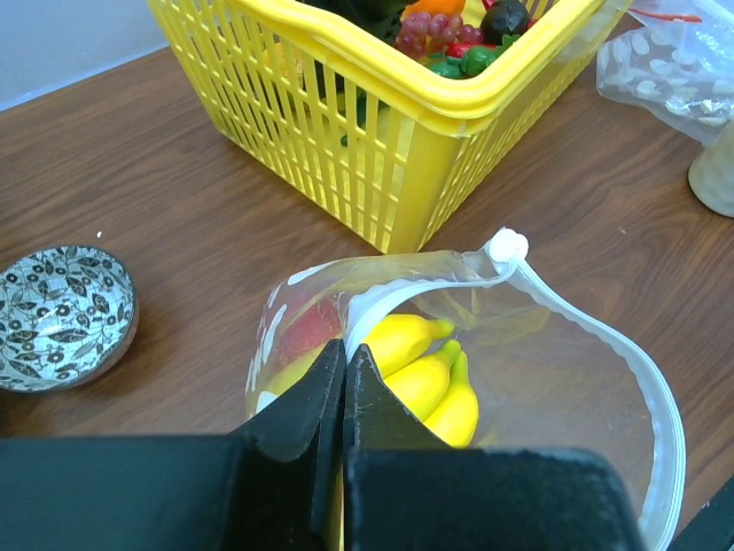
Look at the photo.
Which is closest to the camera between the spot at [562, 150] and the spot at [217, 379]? The spot at [217, 379].
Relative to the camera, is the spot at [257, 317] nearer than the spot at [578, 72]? Yes.
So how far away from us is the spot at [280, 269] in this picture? 41.3 centimeters.
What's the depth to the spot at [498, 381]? 37.1 centimeters.
